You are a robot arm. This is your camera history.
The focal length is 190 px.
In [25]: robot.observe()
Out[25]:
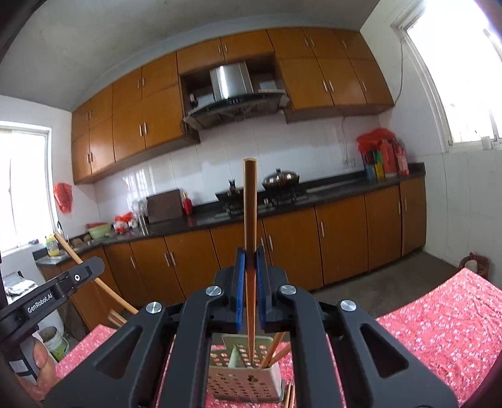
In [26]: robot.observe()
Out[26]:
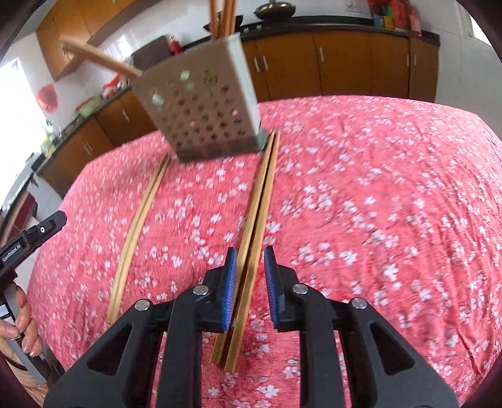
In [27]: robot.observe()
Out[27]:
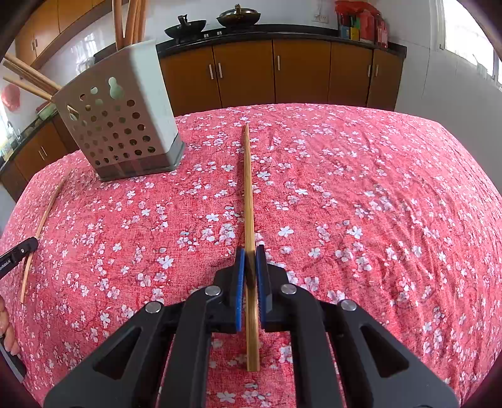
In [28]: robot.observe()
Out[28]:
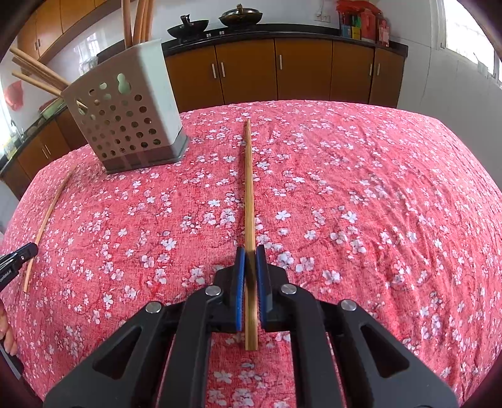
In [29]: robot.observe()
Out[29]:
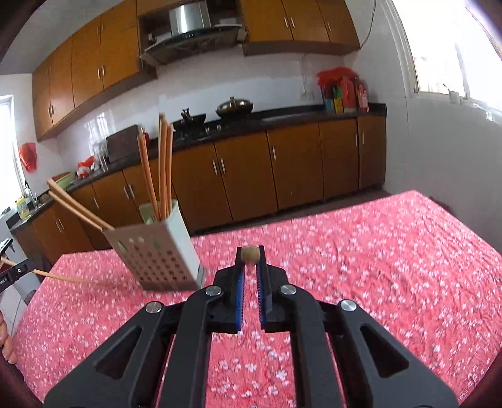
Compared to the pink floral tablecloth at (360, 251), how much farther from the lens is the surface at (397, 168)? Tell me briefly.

Around 3.6 feet deeper.

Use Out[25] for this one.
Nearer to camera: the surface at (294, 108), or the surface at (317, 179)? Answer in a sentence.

The closer one is the surface at (294, 108).

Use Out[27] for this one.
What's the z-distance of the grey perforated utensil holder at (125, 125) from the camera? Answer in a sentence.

The depth is 0.5 feet.

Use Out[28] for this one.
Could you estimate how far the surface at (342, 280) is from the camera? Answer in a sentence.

I'd estimate 0.4 feet.

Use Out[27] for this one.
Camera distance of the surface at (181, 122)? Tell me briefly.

Roughly 0.9 feet.

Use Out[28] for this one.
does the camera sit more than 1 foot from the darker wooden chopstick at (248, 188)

No

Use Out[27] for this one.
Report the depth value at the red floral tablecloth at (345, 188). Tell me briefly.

Depth: 0.5 feet.

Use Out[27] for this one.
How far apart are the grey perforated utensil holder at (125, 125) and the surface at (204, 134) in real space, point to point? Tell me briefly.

Roughly 0.4 feet.

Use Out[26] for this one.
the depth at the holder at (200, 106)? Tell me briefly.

About 0.6 feet from the camera.

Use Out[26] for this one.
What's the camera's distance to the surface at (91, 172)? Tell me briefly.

1.3 feet or so.

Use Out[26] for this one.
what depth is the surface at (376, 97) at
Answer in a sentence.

The camera is 0.9 feet from the surface at (376, 97).

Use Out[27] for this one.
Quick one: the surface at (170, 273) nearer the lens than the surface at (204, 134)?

Yes

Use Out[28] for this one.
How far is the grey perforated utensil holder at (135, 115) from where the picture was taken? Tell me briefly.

0.5 feet.

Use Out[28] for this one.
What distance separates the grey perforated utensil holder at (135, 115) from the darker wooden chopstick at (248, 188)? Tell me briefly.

Straight line: 0.5 feet.

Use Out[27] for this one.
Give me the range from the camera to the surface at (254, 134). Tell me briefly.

Close to 0.8 feet.

